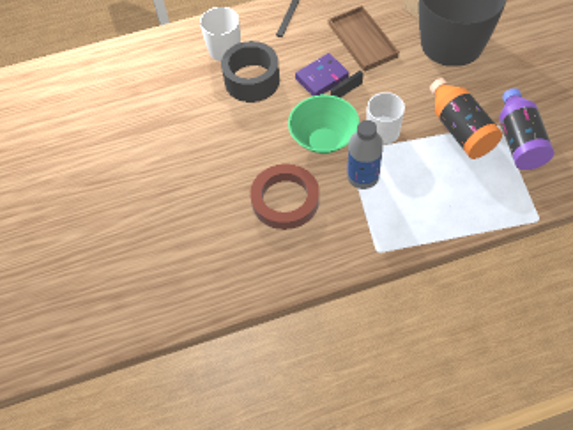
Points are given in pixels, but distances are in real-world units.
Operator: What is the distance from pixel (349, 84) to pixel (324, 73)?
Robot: 2.1 inches
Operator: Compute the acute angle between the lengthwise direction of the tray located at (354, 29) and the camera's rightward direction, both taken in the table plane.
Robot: 63°
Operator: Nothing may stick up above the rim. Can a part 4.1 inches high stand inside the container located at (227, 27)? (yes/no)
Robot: no
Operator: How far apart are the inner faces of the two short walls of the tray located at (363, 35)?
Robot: 5.3 inches
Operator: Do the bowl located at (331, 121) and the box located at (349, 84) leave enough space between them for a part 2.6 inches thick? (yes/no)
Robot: no
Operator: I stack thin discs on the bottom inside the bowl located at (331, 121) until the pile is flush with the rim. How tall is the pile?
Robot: 1.9 inches
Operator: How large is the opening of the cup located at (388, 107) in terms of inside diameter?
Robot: 2.3 inches
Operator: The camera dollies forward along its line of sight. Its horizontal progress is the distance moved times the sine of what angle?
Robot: 32°
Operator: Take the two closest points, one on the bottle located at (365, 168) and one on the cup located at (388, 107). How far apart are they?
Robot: 1.7 inches
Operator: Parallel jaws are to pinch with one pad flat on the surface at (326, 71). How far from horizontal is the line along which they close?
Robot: 89°
